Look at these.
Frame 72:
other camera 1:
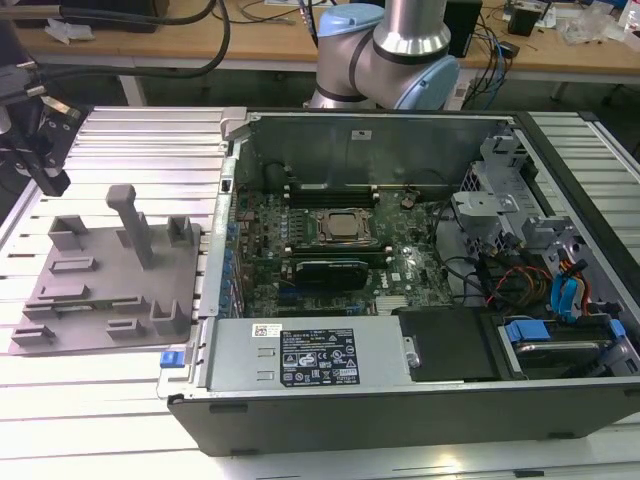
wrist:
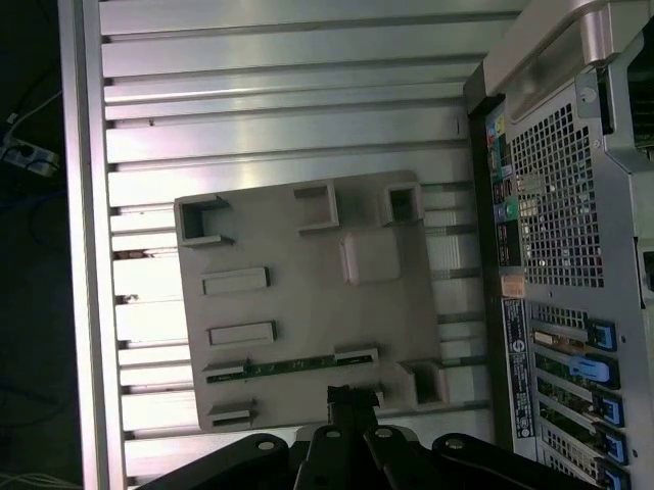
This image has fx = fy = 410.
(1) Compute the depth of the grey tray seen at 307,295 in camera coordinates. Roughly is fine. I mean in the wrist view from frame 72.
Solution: 352 mm
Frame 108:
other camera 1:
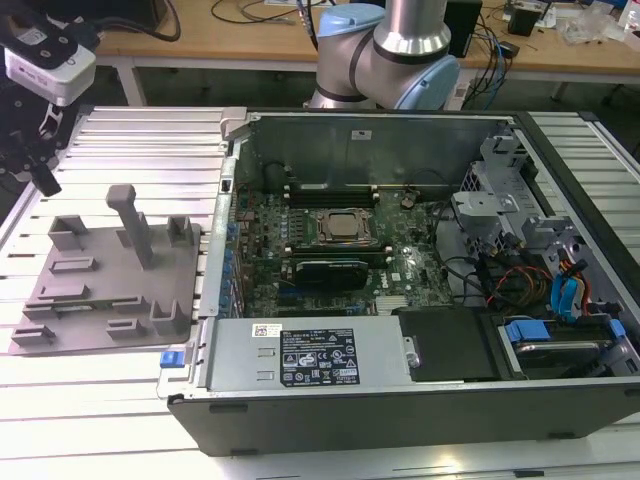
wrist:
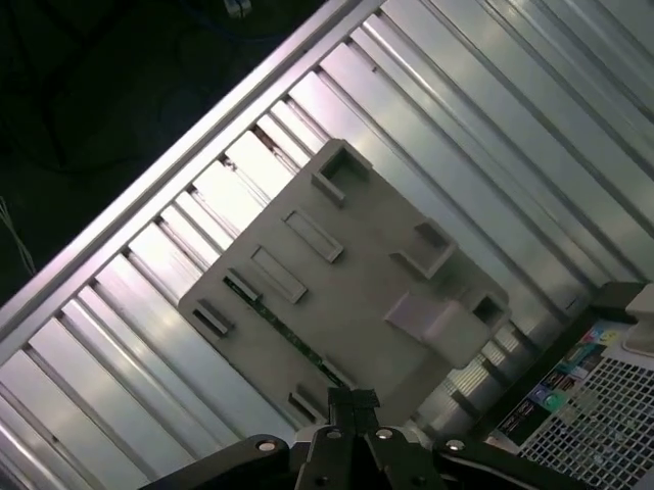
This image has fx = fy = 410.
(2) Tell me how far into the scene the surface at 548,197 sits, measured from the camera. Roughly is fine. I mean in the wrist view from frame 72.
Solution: 270 mm
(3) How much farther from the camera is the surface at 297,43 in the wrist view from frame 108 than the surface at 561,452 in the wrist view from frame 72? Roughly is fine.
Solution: 63 mm
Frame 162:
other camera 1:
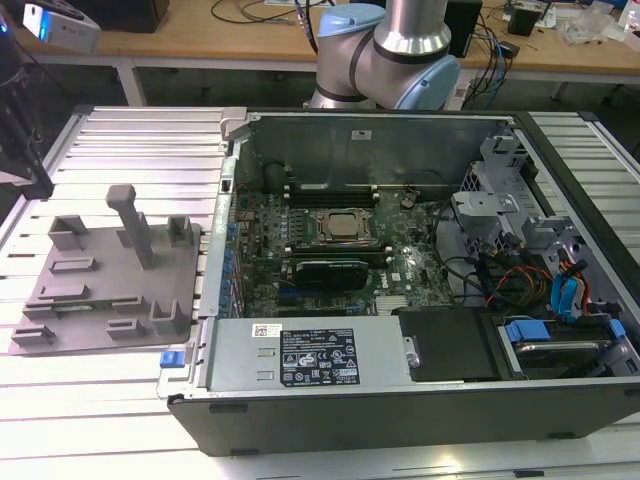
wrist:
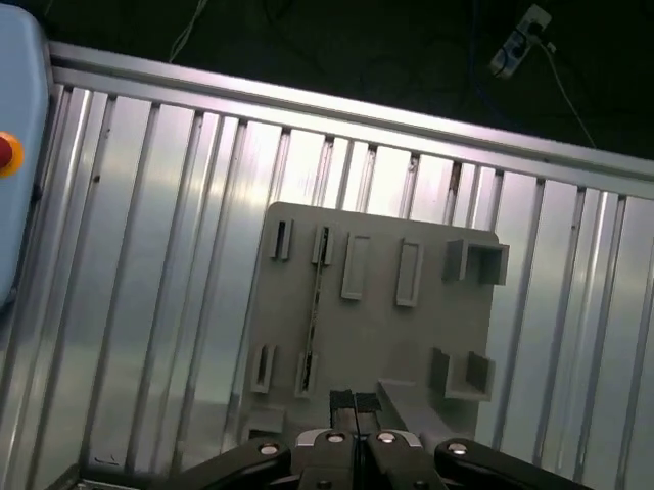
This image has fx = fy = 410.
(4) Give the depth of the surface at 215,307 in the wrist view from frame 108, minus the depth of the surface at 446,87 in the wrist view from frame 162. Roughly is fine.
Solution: -848 mm
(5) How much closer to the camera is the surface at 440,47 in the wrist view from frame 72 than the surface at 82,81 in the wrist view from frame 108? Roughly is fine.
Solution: 790 mm
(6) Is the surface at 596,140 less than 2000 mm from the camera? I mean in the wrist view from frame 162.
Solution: yep
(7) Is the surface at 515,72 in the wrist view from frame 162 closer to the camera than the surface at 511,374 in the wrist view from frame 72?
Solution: nope
